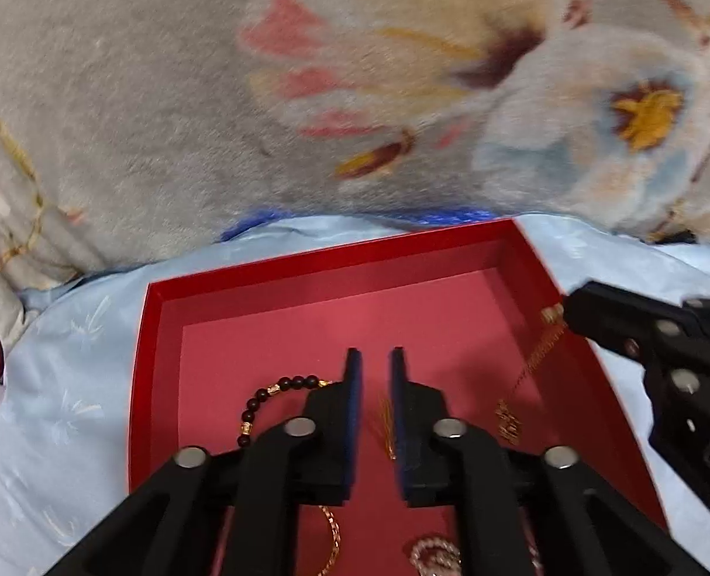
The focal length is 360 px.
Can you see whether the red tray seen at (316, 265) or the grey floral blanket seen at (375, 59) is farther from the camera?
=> The red tray.
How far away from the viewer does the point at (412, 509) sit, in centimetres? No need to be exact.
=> 16 cm.
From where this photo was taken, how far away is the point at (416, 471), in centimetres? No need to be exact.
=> 7 cm.
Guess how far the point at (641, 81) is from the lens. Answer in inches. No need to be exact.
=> 6 in.
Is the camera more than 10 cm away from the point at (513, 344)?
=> Yes.
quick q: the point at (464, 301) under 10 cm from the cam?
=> No.
